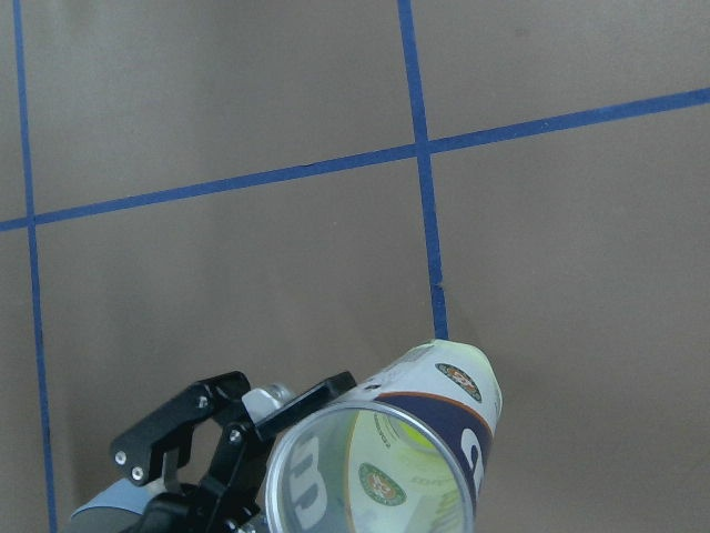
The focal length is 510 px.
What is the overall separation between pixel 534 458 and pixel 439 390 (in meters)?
0.180

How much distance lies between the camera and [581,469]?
352 mm

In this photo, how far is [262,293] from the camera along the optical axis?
43.2cm

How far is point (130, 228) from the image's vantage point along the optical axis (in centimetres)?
47.6

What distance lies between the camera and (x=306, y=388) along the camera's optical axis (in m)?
0.419

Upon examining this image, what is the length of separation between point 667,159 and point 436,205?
15.5 cm

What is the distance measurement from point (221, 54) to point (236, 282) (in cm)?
19.9

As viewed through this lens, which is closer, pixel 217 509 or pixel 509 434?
pixel 217 509

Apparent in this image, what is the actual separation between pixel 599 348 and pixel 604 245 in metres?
0.070

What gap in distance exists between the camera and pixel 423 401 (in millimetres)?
215

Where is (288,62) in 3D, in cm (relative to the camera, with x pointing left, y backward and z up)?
(5.5, -42.6, 16.8)

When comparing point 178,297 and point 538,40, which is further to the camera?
point 178,297

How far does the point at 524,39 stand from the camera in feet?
1.204

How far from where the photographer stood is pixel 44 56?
1.681ft

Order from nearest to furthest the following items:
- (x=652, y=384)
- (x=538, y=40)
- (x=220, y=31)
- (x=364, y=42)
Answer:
(x=652, y=384)
(x=538, y=40)
(x=364, y=42)
(x=220, y=31)

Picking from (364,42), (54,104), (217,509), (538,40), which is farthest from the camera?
(54,104)

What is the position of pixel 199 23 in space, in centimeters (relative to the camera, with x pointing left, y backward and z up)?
(13.9, -45.4, 21.4)

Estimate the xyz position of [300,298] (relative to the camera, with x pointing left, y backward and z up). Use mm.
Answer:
(45, -421, -28)

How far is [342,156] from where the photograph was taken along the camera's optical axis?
1.347 ft

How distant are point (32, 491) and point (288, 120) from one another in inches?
17.65

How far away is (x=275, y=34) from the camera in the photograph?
43.0 cm

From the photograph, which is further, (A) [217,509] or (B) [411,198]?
(B) [411,198]

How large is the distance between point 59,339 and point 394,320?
1.116 feet
